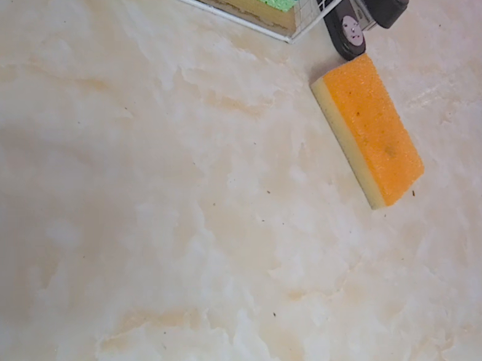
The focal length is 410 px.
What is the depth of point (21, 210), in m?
0.205
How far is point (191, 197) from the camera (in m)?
0.260
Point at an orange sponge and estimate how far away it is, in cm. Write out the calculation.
Pixel: (353, 99)
Edge pixels: (338, 67), (402, 195)
Span in the image = √((402 − 338)² + (195 − 67)²) = 143 px
Physical span ≈ 11.6 cm
Depth = focal length × physical span / span in the image = 410 × 11.6 / 143 = 33.3 cm
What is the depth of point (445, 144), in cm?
45.6
